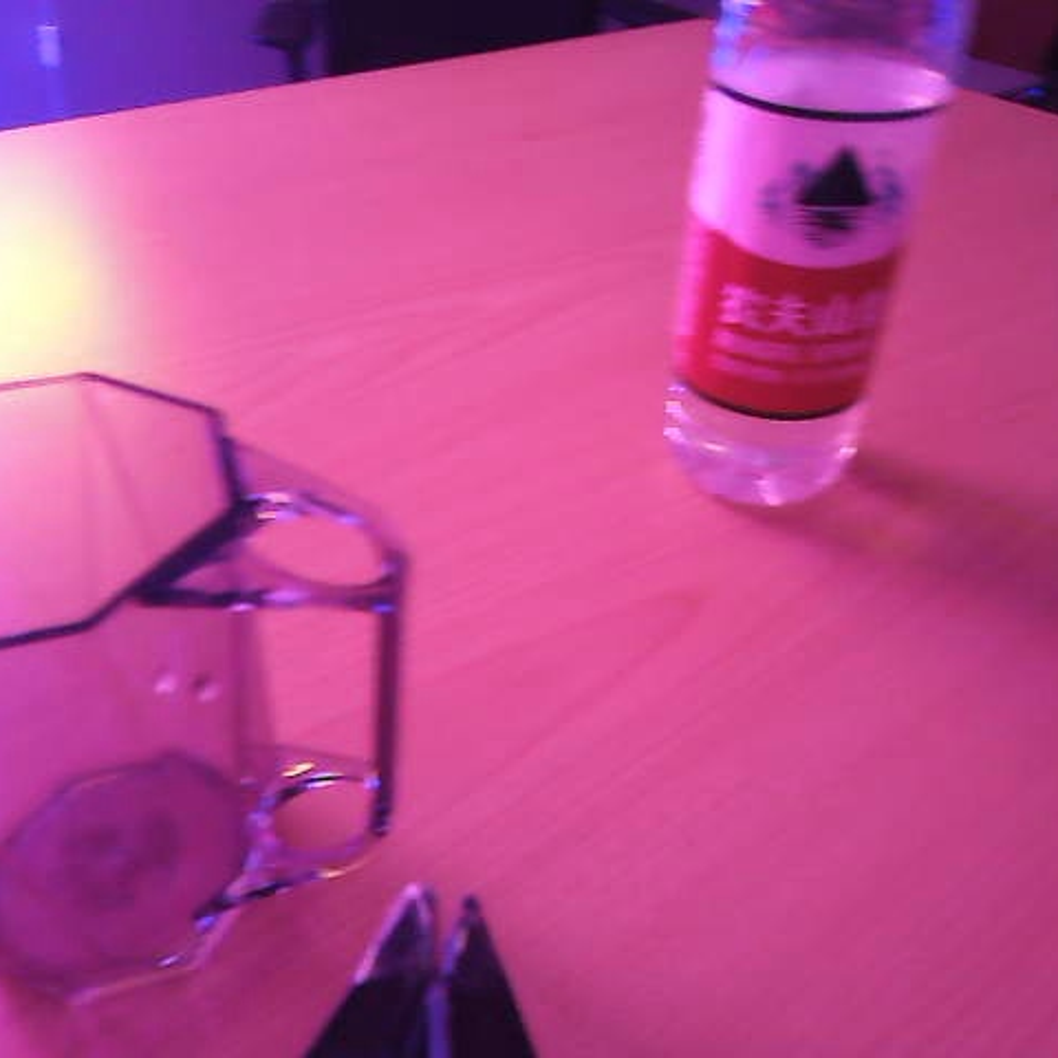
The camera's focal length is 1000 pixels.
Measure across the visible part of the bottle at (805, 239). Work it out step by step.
Actual size ≈ 6.0 cm
Edges: (691, 215), (898, 260)
Apparent size = √((898 − 691)² + (260 − 215)²) = 212 px
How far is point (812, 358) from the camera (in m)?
0.300
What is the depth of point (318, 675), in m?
0.272
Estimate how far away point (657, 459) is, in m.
0.360
